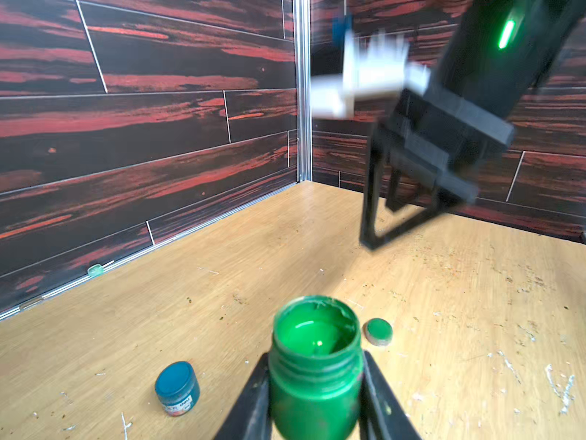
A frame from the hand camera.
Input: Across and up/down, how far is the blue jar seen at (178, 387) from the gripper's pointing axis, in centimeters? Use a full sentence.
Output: To line the gripper up with the blue jar seen at (178, 387) in its own frame, it should move 12.3 centimeters left and 14.1 centimeters down.
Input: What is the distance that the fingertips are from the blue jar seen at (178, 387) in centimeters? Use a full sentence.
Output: From the fingertips, the distance to the blue jar seen at (178, 387) comes to 20.1 centimeters.
